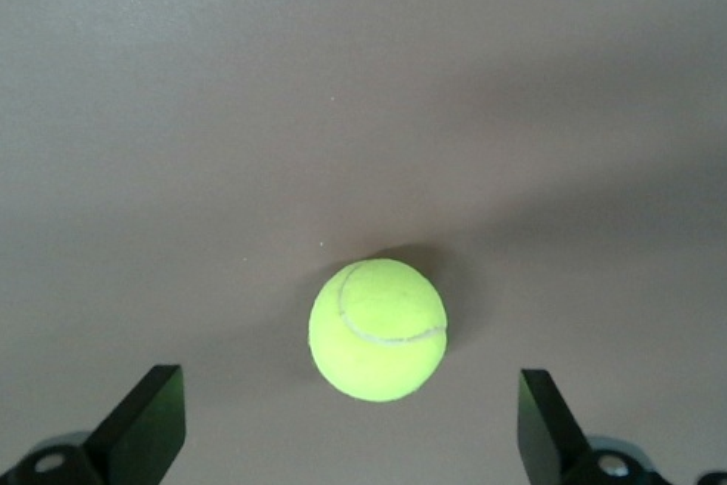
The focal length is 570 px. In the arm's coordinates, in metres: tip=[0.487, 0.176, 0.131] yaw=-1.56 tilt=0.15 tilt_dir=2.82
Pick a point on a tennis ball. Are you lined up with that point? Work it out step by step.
Tennis ball: at (379, 315)
Where the gripper would land: (382, 225)
Gap right in the image ≈ 0.002 m
Gap up in the image ≈ -0.018 m
Image right, in the arm's axes = (cos(yaw), sin(yaw)) = (cos(-1.56), sin(-1.56)) = (0.011, -1.000)
Image up, in the arm's axes = (-sin(yaw), cos(yaw)) = (1.000, 0.011)
Move = gap right * image right + gap up * image up = 0.002 * (0.011, -1.000) + (-0.018) * (1.000, 0.011) = (-0.018, -0.002) m
Goal = tip + move = (0.487, 0.176) + (-0.018, -0.002) = (0.469, 0.174) m
Length of the move = sqrt((-0.018)^2 + (-0.002)^2) = 0.018 m
Lined up (within 0.02 m)? 0.018 < 0.02, so yes
